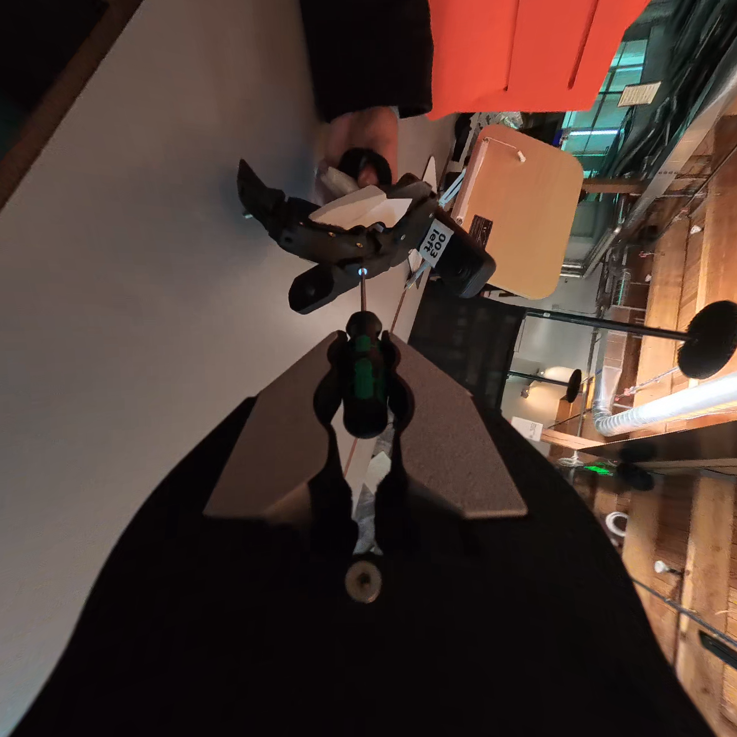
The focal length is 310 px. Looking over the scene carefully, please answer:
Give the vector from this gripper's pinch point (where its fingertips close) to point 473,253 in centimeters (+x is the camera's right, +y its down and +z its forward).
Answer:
(9.7, -9.1, 13.3)

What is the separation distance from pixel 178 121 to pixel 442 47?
1.369ft

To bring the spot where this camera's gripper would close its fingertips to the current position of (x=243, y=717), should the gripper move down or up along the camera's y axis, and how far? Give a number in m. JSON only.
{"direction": "down", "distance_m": 0.058}

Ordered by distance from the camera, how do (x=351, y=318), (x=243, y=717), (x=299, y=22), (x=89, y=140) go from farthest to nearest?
1. (x=299, y=22)
2. (x=89, y=140)
3. (x=351, y=318)
4. (x=243, y=717)

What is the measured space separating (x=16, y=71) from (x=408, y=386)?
0.227 m

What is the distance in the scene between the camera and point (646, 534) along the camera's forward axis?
3.844 m

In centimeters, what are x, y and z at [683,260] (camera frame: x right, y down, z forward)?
(472.8, -162.6, 463.6)

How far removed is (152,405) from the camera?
23.3 cm

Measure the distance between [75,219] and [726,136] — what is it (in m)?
6.943

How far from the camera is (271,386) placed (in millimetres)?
99

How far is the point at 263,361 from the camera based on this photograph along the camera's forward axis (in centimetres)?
33.7

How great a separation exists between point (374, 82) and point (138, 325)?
292 millimetres

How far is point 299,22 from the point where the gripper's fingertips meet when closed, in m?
0.321

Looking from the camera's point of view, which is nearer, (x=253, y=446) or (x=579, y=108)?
(x=253, y=446)

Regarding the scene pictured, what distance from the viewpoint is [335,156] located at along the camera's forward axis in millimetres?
299

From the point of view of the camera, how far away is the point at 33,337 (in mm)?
164

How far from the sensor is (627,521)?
404.0cm

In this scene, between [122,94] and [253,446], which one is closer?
[253,446]

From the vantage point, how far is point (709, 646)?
260.4 cm

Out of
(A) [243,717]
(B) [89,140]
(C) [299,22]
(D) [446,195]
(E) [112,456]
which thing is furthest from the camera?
(D) [446,195]

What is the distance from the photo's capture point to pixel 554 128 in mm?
2458

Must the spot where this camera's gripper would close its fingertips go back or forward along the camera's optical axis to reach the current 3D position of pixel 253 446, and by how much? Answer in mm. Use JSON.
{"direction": "back", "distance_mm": 74}

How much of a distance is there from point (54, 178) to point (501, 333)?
122.7cm

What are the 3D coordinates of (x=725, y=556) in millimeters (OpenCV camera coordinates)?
(3327, 1749, 2883)

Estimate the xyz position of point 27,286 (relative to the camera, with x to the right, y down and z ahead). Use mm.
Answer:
(-173, -42, 157)

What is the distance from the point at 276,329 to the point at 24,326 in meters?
0.200

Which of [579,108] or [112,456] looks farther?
[579,108]
